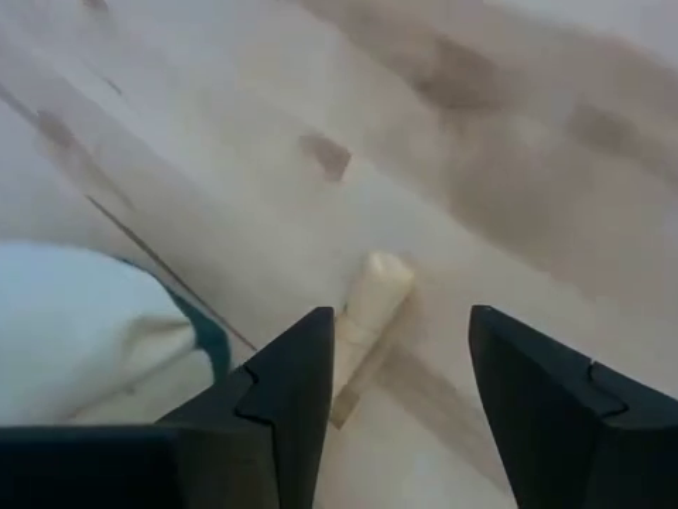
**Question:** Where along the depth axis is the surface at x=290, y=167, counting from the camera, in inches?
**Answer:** 7

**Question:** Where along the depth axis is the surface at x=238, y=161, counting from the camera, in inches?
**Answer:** 7

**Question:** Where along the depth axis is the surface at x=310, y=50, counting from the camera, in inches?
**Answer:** 6

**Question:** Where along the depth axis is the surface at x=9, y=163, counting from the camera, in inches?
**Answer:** 11

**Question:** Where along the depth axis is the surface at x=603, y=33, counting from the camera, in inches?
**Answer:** 4

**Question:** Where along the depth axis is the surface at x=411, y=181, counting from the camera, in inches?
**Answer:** 6

